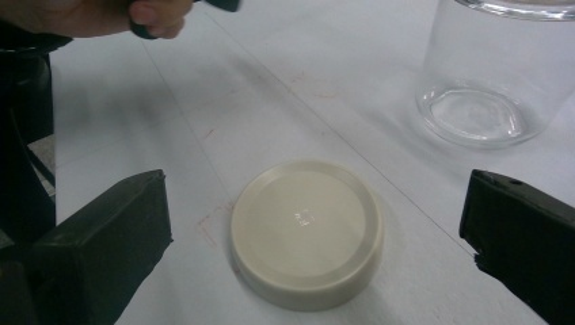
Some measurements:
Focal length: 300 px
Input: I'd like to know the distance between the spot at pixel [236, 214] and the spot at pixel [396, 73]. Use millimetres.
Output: Around 196 mm.
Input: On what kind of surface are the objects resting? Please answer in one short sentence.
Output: The objects are resting on a flat, white surface with a few faint marks.
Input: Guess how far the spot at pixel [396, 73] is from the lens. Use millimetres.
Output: Around 266 mm.
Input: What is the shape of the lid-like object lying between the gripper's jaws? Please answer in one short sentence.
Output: The object is round, like a shallow disc.
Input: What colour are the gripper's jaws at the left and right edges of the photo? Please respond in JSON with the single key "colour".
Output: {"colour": "black"}
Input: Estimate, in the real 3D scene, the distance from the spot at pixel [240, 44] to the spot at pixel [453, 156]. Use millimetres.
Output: Around 245 mm.
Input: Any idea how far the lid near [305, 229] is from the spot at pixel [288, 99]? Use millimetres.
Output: Around 136 mm.
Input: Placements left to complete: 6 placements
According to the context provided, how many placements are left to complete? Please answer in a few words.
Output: 6 placements
